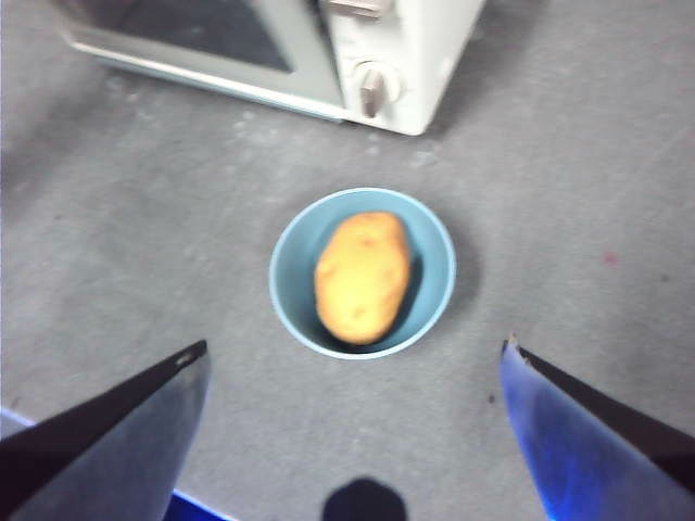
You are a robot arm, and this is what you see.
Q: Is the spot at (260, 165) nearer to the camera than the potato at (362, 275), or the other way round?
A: potato at (362, 275)
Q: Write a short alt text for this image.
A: A potato sits in a round blue bowl on a gray surface, with gripper fingers in the foreground.
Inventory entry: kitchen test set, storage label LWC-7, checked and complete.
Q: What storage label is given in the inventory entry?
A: LWC-7
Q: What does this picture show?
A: It shows a gray surface with a blue bowl holding a potato, part of a white appliance with a knob at the top, and two gripper fingers at the bottom corners.
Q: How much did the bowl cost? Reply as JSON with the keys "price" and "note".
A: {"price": null, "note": "The price of the bowl can't be told from the photo."}
